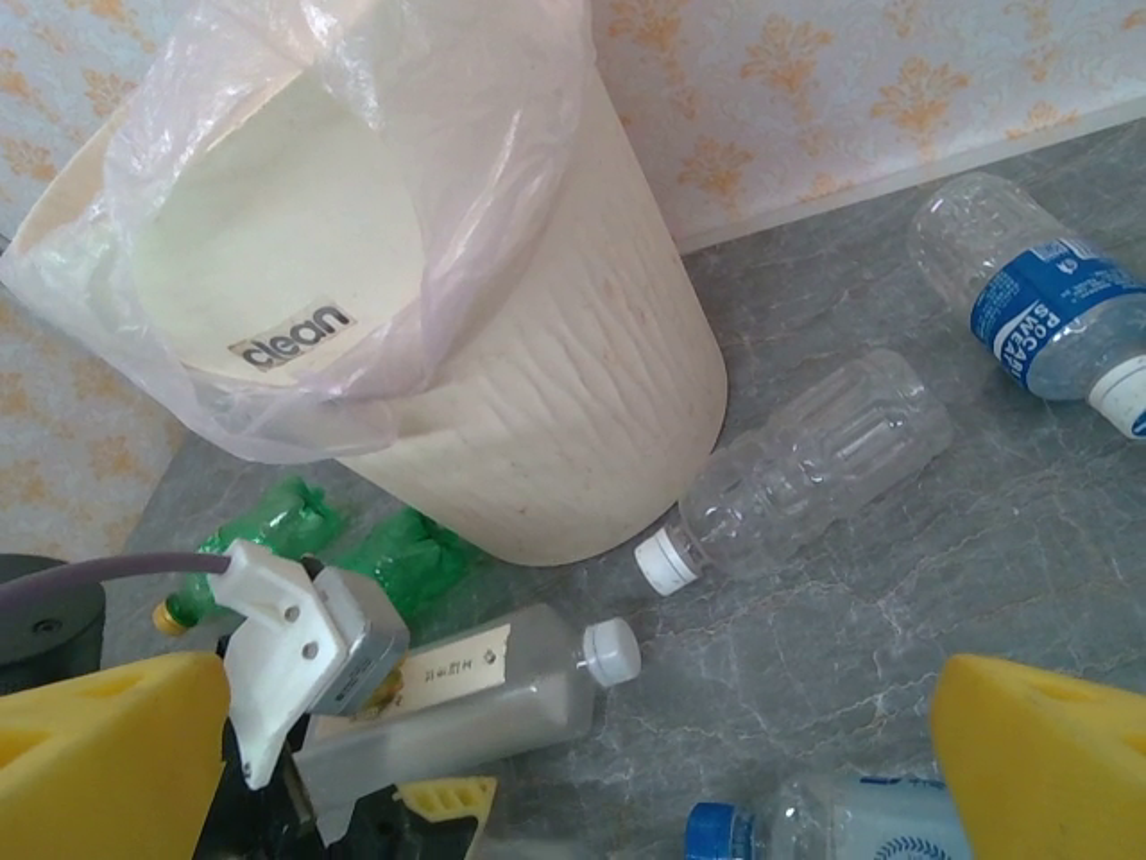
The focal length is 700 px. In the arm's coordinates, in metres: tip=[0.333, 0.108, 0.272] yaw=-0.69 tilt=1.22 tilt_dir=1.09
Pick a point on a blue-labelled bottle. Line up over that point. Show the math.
Blue-labelled bottle: pixel (1048, 303)
Where the gripper would land: below the image
Offset right in the image ~ 0.129 m
Offset up in the image ~ 0.206 m
Image right, in the arm's axes = (cos(yaw), sin(yaw)) = (cos(-0.69), sin(-0.69)) = (0.771, -0.637)
Image up, in the arm's axes = (-sin(yaw), cos(yaw)) = (0.637, 0.771)
Move = offset right * image right + offset up * image up = 0.129 * (0.771, -0.637) + 0.206 * (0.637, 0.771) = (0.231, 0.077) m
New position = tip + move = (0.333, 0.108) + (0.231, 0.077) = (0.564, 0.185) m
Length of the move = sqrt(0.231**2 + 0.077**2) = 0.243 m
Lined up to begin with (within 0.02 m)? 0.243 >= 0.02, so no
